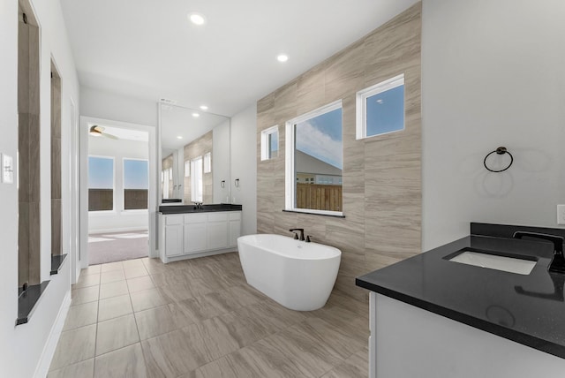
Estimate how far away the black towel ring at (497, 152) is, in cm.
168.3
